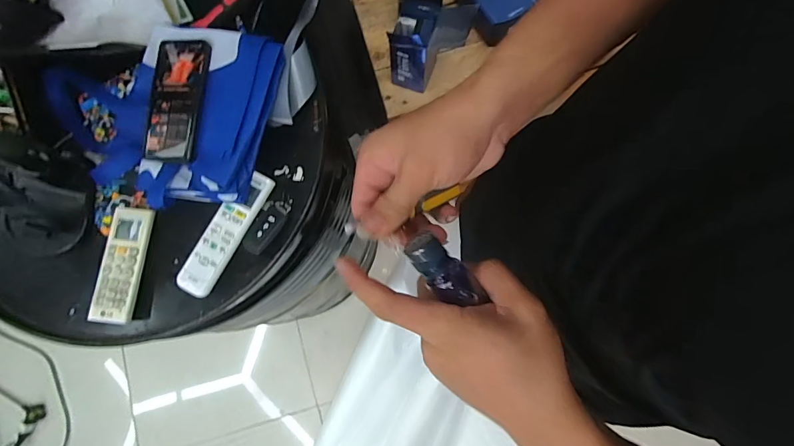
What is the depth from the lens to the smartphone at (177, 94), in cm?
54.8
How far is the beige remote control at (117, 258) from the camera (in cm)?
53.5
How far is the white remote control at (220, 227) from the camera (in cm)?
54.2
